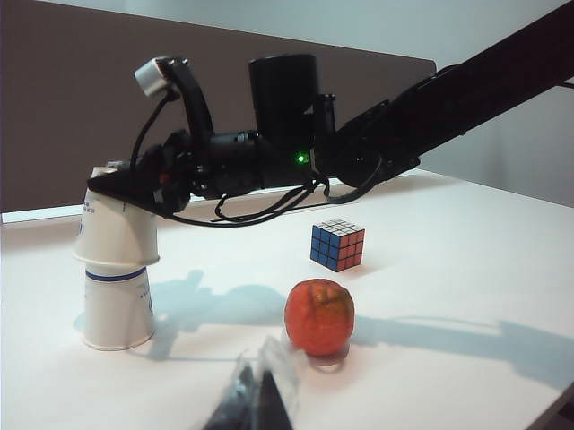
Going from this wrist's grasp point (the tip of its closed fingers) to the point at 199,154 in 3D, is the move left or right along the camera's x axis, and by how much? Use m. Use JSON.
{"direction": "left", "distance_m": 0.073}

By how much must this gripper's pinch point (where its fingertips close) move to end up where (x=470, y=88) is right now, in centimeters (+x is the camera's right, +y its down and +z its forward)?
(13.8, -13.2, 20.5)

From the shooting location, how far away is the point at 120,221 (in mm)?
359

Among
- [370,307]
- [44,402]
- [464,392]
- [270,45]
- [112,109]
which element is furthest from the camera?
[270,45]

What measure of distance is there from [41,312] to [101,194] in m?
0.18

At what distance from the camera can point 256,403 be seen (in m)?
0.34

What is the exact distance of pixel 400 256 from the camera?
0.66m

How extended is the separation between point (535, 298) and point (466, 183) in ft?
2.28

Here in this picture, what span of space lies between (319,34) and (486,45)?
0.68 metres

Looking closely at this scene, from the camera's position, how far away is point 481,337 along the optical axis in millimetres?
464

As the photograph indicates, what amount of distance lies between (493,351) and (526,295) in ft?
0.56

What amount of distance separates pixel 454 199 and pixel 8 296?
36.36 inches

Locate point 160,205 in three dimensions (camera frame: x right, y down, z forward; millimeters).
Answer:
(-114, -9, 348)

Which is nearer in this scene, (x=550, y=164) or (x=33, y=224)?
(x=33, y=224)

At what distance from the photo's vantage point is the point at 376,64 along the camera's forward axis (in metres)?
1.03

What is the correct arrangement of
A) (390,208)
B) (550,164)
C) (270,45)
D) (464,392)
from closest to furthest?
(464,392) → (270,45) → (390,208) → (550,164)

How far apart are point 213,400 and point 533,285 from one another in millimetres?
494

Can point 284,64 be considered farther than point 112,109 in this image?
No

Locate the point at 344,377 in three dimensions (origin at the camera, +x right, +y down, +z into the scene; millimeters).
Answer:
(47, 152, 385)

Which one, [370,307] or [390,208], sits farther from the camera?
[390,208]

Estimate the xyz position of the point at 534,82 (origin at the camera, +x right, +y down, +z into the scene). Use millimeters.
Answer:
(168, -93, 286)

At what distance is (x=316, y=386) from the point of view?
1.215ft

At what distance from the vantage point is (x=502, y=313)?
1.692ft

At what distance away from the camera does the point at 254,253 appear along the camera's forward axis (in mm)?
626

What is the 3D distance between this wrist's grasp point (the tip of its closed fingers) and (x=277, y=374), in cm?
30.6

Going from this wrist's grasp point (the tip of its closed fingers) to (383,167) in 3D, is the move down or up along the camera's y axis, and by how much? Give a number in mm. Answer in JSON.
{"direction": "up", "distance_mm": 77}

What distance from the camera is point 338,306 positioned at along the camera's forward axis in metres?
0.39
